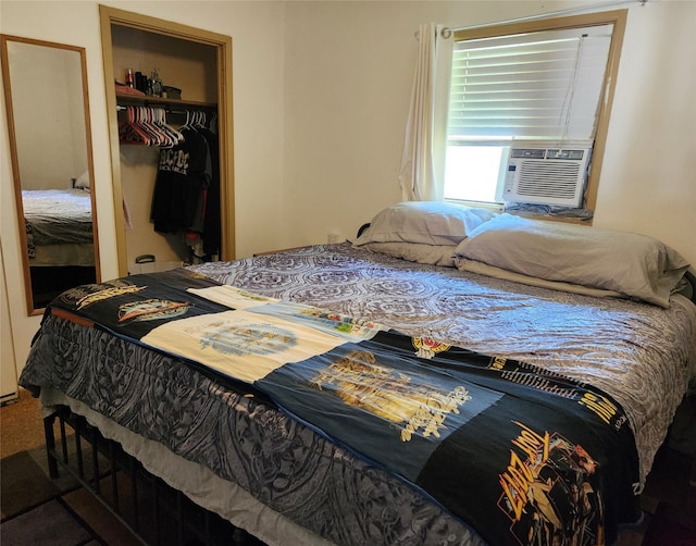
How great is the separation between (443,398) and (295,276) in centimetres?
122

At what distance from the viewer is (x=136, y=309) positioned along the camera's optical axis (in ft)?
5.05

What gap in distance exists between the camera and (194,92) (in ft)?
12.9

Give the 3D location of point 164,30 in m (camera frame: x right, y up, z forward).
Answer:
(-1.13, 1.49, 2.90)

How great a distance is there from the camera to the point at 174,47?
3.76 metres

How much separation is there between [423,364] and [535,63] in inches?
83.0

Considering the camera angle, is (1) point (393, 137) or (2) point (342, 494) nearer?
(2) point (342, 494)

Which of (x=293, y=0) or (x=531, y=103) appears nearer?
(x=531, y=103)

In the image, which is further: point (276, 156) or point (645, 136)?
point (276, 156)

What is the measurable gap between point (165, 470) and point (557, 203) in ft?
7.39

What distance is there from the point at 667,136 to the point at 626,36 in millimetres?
522

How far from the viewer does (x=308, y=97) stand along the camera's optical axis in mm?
3541

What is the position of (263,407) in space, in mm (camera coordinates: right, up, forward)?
(-187, -297, 1043)

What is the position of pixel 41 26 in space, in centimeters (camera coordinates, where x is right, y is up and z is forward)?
(-154, 124, 238)

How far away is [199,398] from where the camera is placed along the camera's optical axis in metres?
1.17

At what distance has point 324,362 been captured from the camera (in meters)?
1.19

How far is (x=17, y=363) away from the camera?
2510 millimetres

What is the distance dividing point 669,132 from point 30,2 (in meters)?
3.14

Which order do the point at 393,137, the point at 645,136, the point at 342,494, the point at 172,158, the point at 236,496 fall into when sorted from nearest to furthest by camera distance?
the point at 342,494 → the point at 236,496 → the point at 645,136 → the point at 393,137 → the point at 172,158

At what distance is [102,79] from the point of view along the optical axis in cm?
265

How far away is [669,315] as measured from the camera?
1809 mm

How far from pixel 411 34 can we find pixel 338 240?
146 centimetres

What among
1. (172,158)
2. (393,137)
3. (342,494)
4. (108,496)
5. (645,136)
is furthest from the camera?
(172,158)
